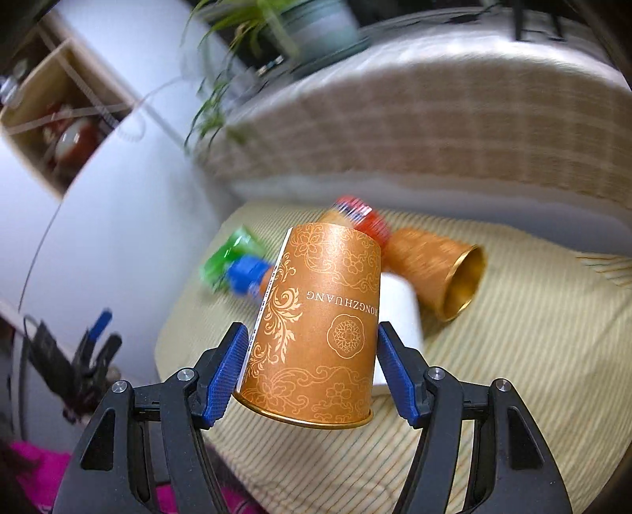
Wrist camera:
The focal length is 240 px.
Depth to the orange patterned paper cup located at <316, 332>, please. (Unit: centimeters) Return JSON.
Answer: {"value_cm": 9.4}
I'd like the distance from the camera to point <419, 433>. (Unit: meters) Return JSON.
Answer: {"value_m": 0.160}
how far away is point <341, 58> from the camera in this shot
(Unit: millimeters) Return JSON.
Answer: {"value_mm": 244}
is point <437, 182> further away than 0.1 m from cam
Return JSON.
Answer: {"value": true}
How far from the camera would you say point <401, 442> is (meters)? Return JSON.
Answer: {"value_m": 0.163}
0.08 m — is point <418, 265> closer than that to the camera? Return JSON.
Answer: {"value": false}
